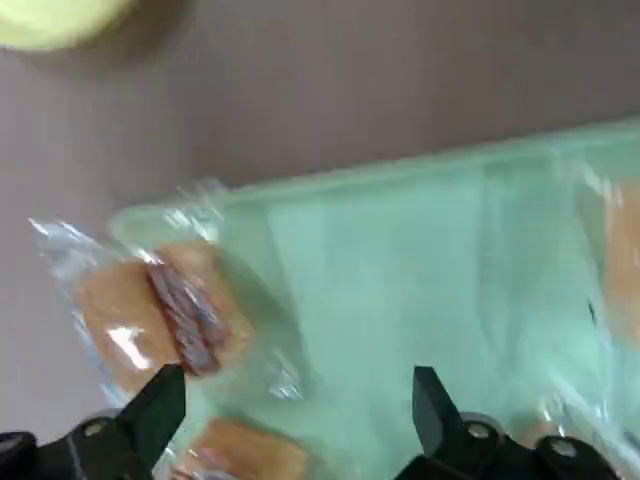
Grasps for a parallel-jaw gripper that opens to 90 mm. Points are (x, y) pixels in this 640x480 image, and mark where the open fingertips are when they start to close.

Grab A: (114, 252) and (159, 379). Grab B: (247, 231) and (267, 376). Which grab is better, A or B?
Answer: A

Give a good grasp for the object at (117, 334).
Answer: [[131, 238], [190, 366]]

